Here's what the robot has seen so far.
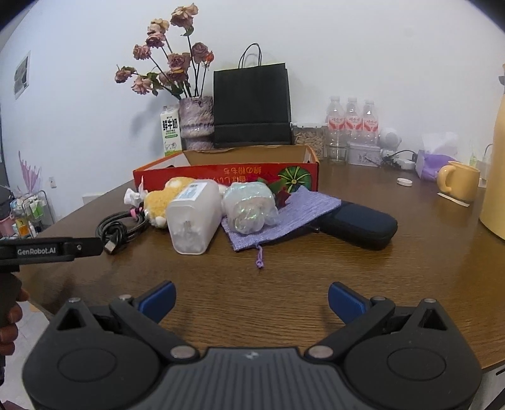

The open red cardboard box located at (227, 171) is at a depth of 362 mm.
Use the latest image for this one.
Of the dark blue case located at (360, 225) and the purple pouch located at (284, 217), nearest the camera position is the dark blue case.
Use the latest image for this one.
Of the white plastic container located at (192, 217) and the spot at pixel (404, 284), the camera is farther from the white plastic container located at (192, 217).
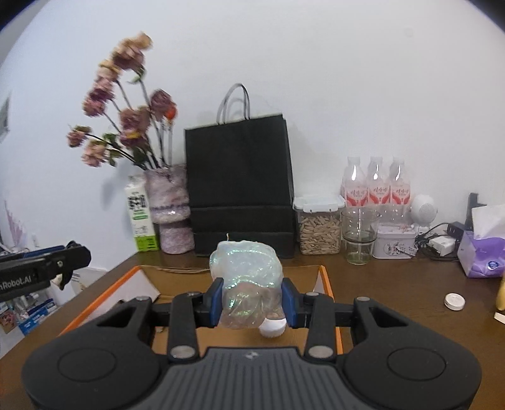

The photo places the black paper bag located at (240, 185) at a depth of 531 mm.
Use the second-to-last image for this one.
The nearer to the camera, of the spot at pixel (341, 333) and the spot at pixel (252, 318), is the spot at pixel (341, 333).
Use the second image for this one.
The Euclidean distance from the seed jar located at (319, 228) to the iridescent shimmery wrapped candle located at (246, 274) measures 417 mm.
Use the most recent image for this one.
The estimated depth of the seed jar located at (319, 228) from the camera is 519 mm.
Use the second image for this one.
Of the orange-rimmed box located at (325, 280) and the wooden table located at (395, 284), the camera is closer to the orange-rimmed box.
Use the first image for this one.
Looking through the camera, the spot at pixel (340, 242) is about 266 mm away.
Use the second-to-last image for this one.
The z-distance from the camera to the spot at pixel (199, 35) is 682 mm.
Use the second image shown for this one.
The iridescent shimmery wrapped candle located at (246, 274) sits 132 mm from the camera.
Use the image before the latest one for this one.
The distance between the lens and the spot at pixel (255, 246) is 266 mm.
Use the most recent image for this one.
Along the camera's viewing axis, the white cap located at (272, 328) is 302 mm out.
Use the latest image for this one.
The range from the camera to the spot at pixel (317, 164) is 579 mm.
